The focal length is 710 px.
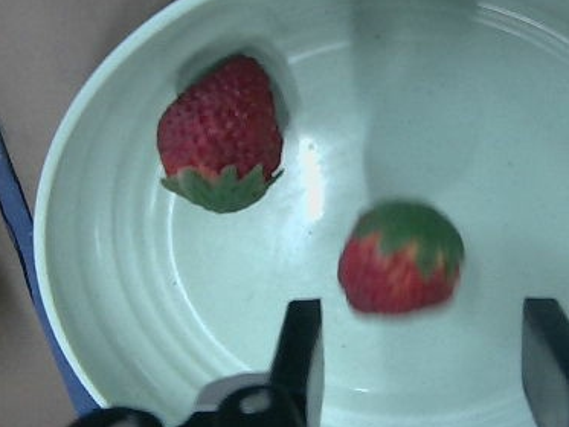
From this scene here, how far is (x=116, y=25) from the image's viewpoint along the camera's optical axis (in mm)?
190

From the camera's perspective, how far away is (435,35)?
0.17 m

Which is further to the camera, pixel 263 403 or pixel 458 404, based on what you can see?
pixel 458 404

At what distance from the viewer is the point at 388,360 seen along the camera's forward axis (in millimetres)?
236

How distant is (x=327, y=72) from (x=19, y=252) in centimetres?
11.8

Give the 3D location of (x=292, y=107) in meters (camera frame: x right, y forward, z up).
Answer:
(0.002, 0.189, 0.028)

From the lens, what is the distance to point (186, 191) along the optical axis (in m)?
0.18

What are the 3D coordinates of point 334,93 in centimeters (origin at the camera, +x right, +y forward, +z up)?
(1.3, 18.5, 3.1)

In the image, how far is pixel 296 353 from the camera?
0.428 ft

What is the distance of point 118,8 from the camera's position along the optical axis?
0.616 ft

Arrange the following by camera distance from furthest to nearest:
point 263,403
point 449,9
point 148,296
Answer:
point 148,296
point 449,9
point 263,403

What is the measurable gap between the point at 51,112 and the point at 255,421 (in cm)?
13.1

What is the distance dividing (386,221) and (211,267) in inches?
2.25

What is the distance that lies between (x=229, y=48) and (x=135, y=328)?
0.10m

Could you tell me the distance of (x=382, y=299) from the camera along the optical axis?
0.20m

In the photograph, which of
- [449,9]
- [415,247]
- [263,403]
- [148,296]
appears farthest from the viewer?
[148,296]

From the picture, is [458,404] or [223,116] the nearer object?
[223,116]

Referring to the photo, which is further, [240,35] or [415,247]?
[415,247]

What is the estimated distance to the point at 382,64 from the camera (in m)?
0.18

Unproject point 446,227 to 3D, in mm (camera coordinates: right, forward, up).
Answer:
(46, 200, -4)

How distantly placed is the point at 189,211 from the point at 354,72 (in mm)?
64

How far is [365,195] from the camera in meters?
0.20
